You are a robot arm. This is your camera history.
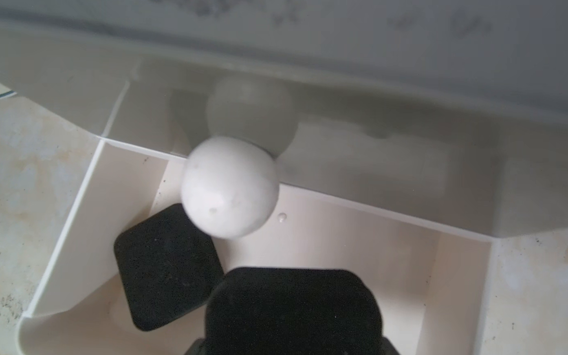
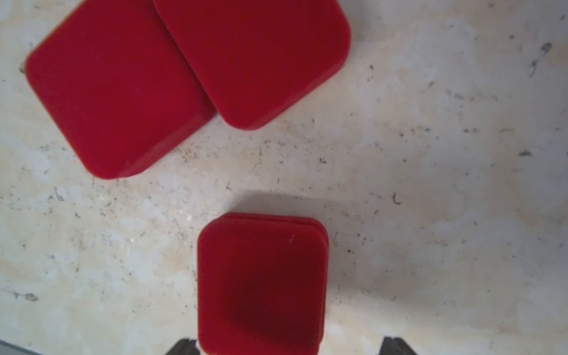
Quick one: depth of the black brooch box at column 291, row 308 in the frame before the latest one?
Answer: ~3.1 in
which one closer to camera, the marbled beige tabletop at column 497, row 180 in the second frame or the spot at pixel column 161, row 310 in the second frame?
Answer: The marbled beige tabletop at column 497, row 180 in the second frame
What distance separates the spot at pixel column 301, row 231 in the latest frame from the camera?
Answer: ~4.1 in
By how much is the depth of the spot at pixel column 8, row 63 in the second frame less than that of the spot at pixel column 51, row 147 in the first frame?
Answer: 7.5 in
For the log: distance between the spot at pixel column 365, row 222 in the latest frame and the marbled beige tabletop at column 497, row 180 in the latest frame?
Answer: ~2.1 in
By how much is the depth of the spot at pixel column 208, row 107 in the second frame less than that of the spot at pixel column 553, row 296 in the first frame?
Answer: 4.2 in
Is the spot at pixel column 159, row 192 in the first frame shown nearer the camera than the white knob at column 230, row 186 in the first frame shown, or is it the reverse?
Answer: The white knob at column 230, row 186 in the first frame shown
